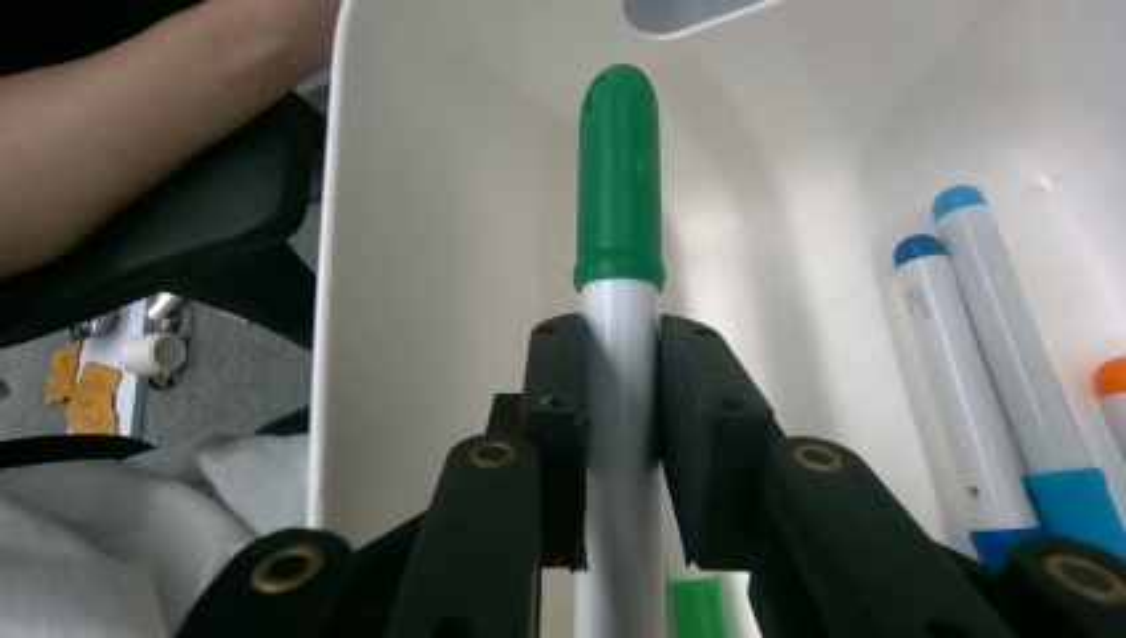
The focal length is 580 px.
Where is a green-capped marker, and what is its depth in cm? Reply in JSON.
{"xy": [628, 227], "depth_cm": 10.0}
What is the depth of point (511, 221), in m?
0.151
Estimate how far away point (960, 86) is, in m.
0.171
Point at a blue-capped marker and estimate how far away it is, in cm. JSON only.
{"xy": [1066, 485], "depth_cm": 14.9}
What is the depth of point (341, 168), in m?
0.097
